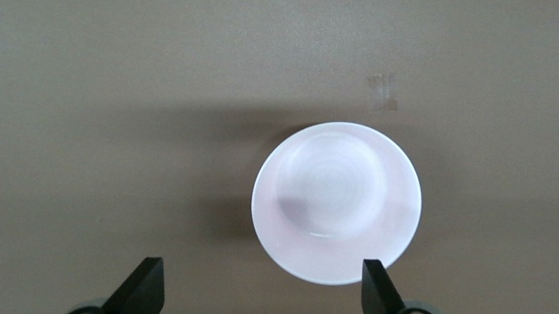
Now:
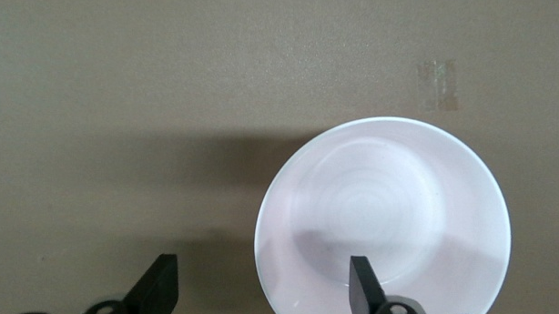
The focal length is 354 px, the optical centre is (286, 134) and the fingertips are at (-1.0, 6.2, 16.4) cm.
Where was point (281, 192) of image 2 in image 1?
[269, 170]
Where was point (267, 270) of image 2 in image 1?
[260, 224]
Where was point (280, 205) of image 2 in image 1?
[269, 180]
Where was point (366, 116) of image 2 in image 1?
[329, 119]
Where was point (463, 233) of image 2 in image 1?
[396, 200]
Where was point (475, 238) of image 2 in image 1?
[403, 203]
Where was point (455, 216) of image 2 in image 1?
[392, 188]
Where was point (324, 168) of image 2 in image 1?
[300, 153]
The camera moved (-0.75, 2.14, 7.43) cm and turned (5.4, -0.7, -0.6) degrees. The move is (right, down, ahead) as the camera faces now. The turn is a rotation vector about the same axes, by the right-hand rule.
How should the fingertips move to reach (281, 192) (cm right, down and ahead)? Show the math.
In image 1: (269, 170)
Lens distortion: small
With the camera's turn undone = (269, 170) rotated by (-5.4, 0.7, 0.6) degrees = (273, 204)
Shift in y = 204 − 192 = 12 px
Pixels from centre = 204 − 134 = 70 px
Depth = (focal length × move down − pixels from centre × move ahead) ÷ shift = (354 × 2.14 − 70 × 7.43) ÷ 12 = (757.56 − 520.1) ÷ 12 = 237.46 ÷ 12 = 19.8 cm
Right of the camera = (x − centre x) × depth ÷ focal length = (281 − 286) × 19.8 ÷ 354 = -0.3 cm
Down from the camera = (y − centre y) × depth ÷ focal length = (192 − 134) × 19.8 ÷ 354 = 3.2 cm
Offset = (right, down, depth) − fingertips = (-0.3, 3.2, 19.8) − (-1.0, 6.2, 16.4) = (0.7, -3.0, 3.4) cm
Between the fingers? no
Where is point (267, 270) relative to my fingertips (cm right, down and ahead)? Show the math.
In image 1: (260, 224)
Lens distortion: small
With the camera's turn undone = (260, 224) rotated by (-5.4, 0.7, 0.6) degrees = (263, 260)
Shift in y = 260 − 270 = -10 px
Pixels from centre = 260 − 134 = 126 px
Depth = (focal length × move down − pixels from centre × move ahead) ÷ shift = (354 × 2.14 − 126 × 7.43) ÷ (-10) = (757.56 − 936.18) ÷ (-10) = -178.62 ÷ (-10) = 17.9 cm
Right of the camera = (x − centre x) × depth ÷ focal length = (267 − 286) × 17.9 ÷ 354 = -1.0 cm
Down from the camera = (y − centre y) × depth ÷ focal length = (270 − 134) × 17.9 ÷ 354 = 6.9 cm
Offset = (right, down, depth) − fingertips = (-1.0, 6.9, 17.9) − (-1.0, 6.2, 16.4) = (0.0, 0.7, 1.5) cm
Between the fingers? maybe
